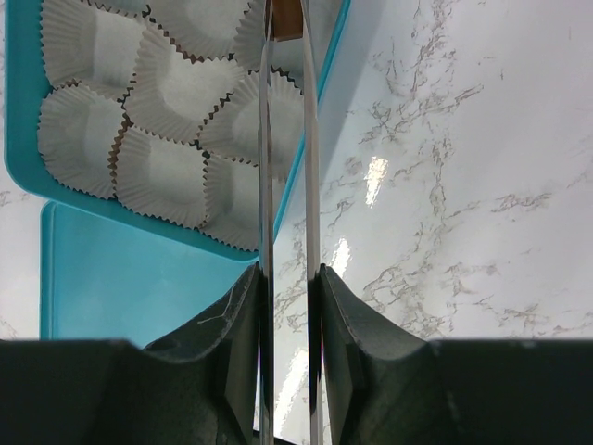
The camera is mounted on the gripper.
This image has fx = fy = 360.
point (342, 69) depth from viewpoint: 24 centimetres
the brown chocolate at (288, 21) observed depth: 18 centimetres
point (47, 318) minus point (208, 221) depth: 9 centimetres
